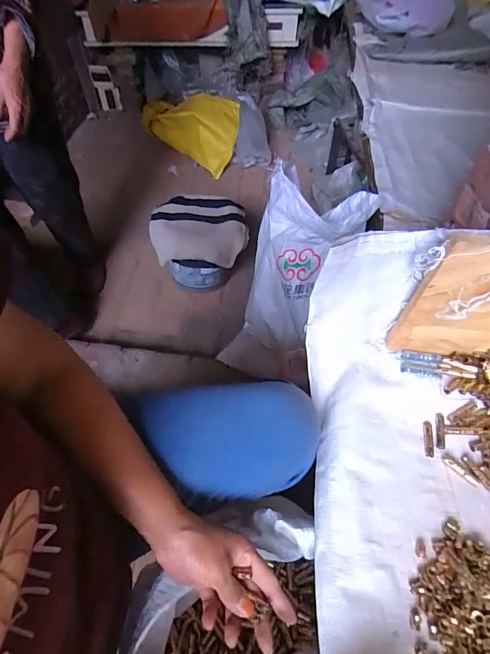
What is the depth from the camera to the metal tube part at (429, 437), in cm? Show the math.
Edge pixels: (427, 421), (430, 457)
Physical size across the view ≈ 4.5 cm
Size in pixels = √((430 − 427)² + (457 − 421)²) = 36 px
Focal length ≈ 370 px
Depth = focal length × physical size / size in pixels = 370 × 4.5 / 36 = 46.2 cm
